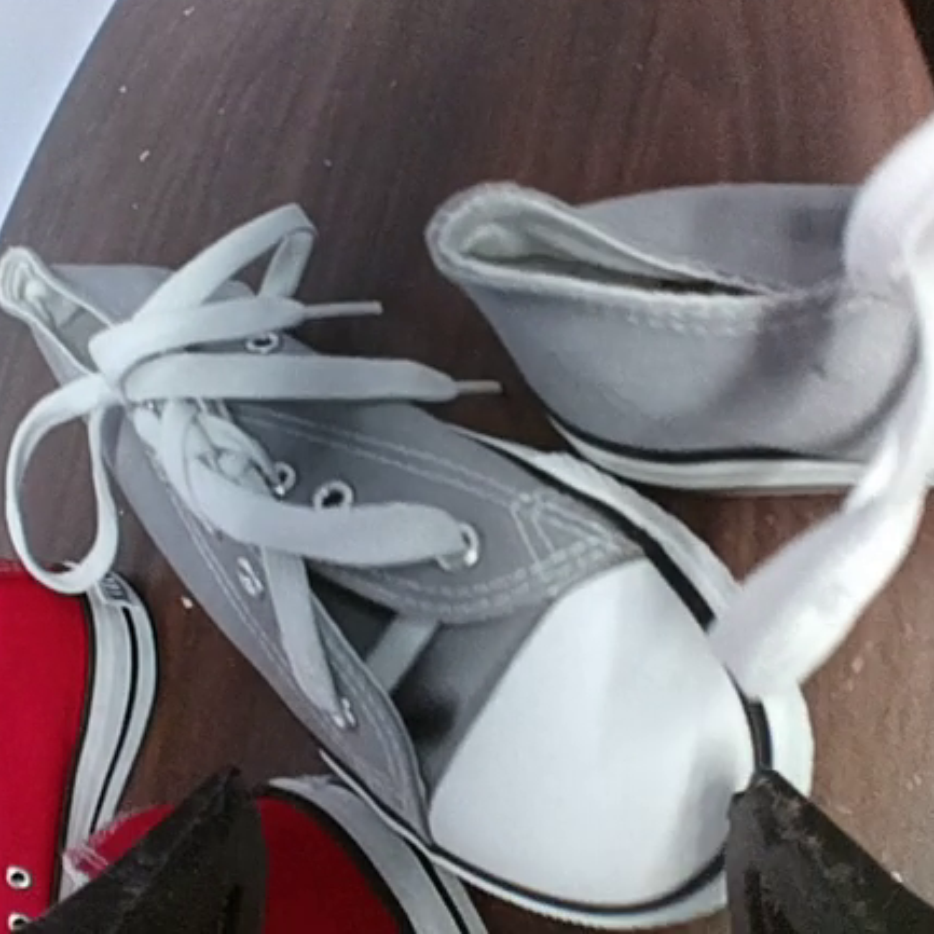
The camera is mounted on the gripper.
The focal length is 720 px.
Sorting objects by depth in ascending order, with depth measured from the camera, which comes first, the grey sneaker near column 471, row 611 or the red shoe near column 52, row 674? Return JSON.
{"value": "the grey sneaker"}

If the red shoe near column 52, row 674 were shoved sideways into the grey sneaker near column 471, row 611, which side of the red shoe near column 52, row 674 would take the hit, left or right, as the camera sees it? Return JSON.
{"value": "right"}

Of the two sideways gaps around the red shoe near column 52, row 674, is the gap to the left border the smaller one? Return JSON.
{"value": "yes"}

